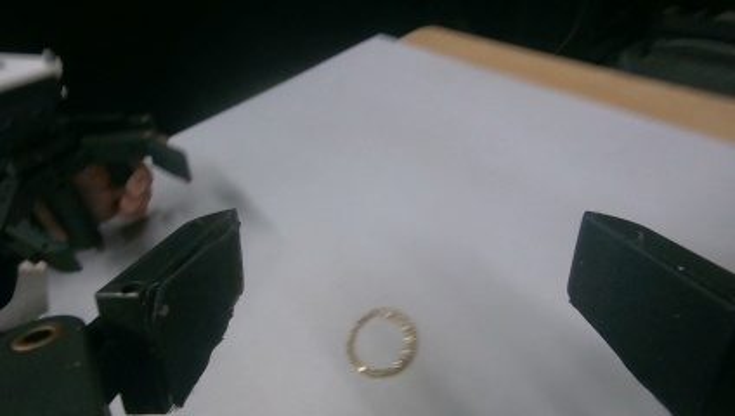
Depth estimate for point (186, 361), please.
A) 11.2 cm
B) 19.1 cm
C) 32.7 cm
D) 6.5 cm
D
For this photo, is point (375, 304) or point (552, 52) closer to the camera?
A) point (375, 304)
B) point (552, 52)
A
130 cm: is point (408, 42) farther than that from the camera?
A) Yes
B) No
B
